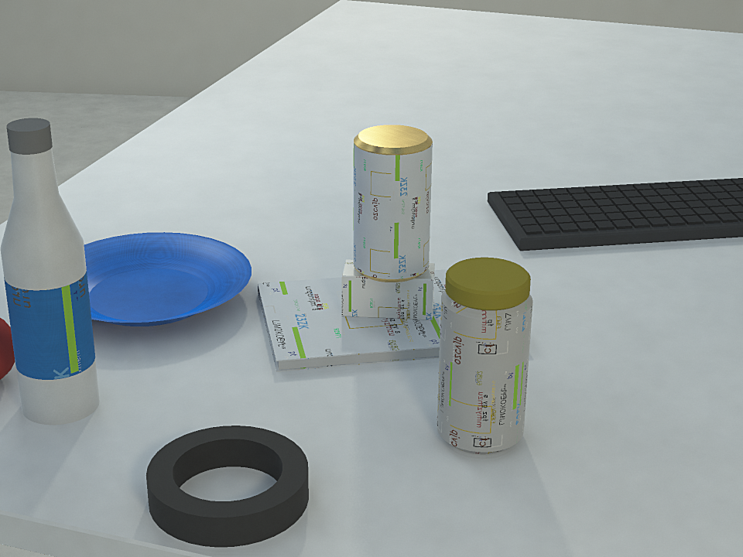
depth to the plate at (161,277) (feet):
3.9
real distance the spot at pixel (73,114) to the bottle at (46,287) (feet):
10.0
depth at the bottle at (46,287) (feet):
3.0
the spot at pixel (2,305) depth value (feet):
3.7
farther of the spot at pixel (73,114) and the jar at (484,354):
spot at pixel (73,114)
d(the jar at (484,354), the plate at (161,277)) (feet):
1.4
